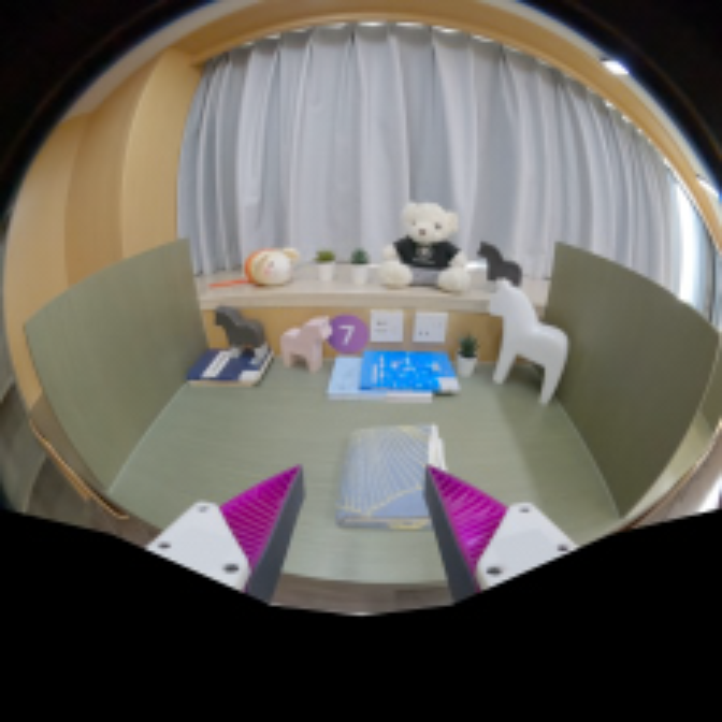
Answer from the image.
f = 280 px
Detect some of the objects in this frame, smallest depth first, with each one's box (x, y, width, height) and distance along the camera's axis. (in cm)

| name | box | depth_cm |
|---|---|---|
| blue patterned notebook | [335, 425, 110, 104] | 45.7 |
| white horse figurine | [490, 280, 77, 123] | 59.7 |
| blue book | [361, 351, 97, 42] | 70.0 |
| white horse figurine | [280, 316, 52, 55] | 70.6 |
| black horse figurine | [216, 306, 48, 45] | 71.2 |
| small potted plant | [458, 335, 19, 42] | 71.3 |
| black horse figurine | [477, 242, 45, 45] | 71.6 |
| light blue book | [326, 358, 61, 42] | 72.3 |
| white teddy bear | [380, 203, 91, 90] | 72.4 |
| blue book | [187, 348, 87, 39] | 72.5 |
| white wall socket | [413, 313, 35, 32] | 74.3 |
| orange and white plush toy | [210, 248, 90, 39] | 74.3 |
| white wall socket | [371, 309, 32, 33] | 75.0 |
| small potted plant | [351, 248, 20, 39] | 76.7 |
| small potted plant | [316, 248, 19, 32] | 80.9 |

